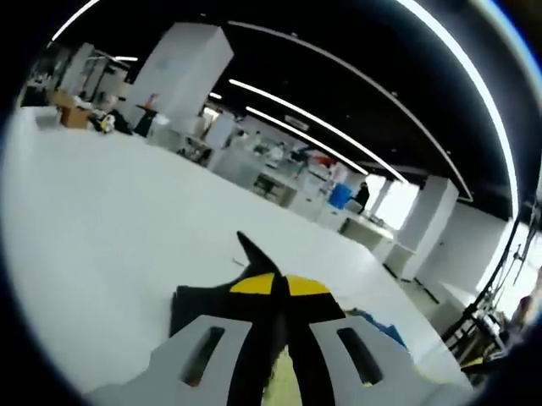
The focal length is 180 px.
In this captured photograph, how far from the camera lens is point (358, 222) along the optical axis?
2.472 metres

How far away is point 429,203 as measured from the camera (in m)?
3.273

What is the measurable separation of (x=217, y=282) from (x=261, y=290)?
0.730 ft

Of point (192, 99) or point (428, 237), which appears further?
point (428, 237)

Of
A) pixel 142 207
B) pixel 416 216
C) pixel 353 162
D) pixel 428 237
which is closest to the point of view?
pixel 142 207

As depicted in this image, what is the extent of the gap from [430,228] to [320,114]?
4.138 meters

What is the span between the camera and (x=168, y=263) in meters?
0.241

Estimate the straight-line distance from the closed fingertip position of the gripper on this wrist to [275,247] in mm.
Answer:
384

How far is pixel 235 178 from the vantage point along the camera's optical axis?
173.1cm

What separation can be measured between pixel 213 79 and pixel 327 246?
11.137ft

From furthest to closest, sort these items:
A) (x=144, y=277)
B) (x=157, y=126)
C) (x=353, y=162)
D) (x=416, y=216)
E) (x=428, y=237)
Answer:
1. (x=353, y=162)
2. (x=416, y=216)
3. (x=428, y=237)
4. (x=157, y=126)
5. (x=144, y=277)

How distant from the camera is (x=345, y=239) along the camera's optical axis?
0.970 m

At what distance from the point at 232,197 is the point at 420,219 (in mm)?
4574

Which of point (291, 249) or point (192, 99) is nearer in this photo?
point (291, 249)

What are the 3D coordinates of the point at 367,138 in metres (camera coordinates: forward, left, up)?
(4.335, -2.437, 1.678)

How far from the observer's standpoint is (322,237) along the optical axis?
2.631ft

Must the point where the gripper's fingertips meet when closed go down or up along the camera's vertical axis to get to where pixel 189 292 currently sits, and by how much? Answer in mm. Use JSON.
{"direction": "down", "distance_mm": 82}

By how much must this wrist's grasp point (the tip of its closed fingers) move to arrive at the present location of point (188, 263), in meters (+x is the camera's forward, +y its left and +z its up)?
(0.145, 0.153, -0.061)

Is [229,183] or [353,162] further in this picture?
[353,162]

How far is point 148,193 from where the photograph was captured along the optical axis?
38.9 centimetres

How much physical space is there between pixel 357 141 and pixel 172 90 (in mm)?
4874

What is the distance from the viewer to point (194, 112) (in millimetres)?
2691

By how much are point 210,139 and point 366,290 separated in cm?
228.3

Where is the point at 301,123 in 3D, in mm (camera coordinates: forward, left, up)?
(5720, -793, 2594)

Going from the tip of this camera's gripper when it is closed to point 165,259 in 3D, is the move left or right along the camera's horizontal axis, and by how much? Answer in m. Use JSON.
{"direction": "left", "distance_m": 0.185}

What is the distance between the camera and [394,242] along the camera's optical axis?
2.576 meters

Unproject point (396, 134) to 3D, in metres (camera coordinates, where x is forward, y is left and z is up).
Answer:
(3.164, -2.609, 1.439)
